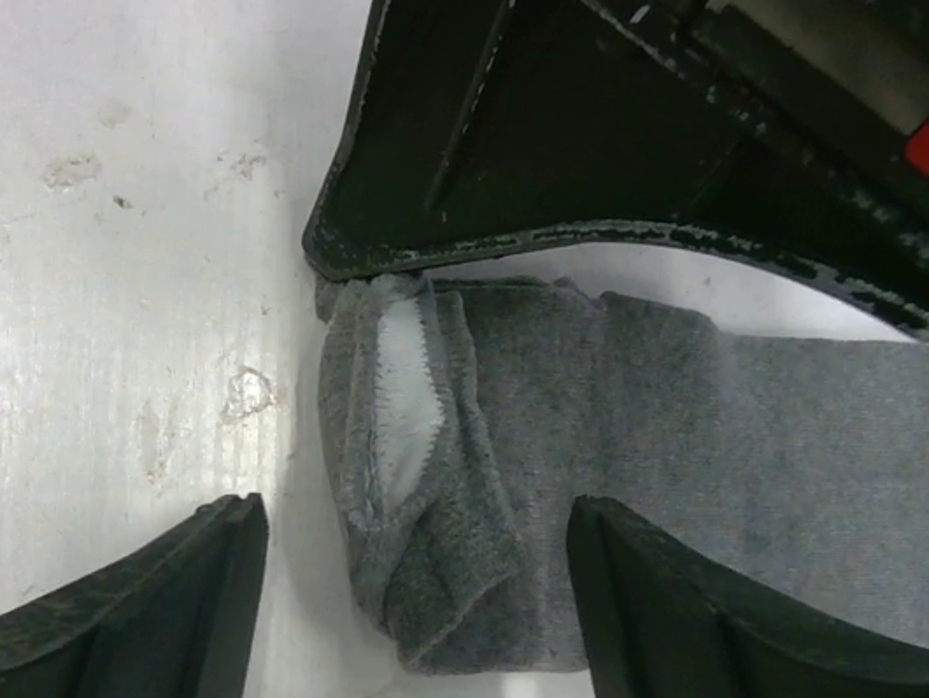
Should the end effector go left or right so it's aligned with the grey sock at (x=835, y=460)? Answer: right
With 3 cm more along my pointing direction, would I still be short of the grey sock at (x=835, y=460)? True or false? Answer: true
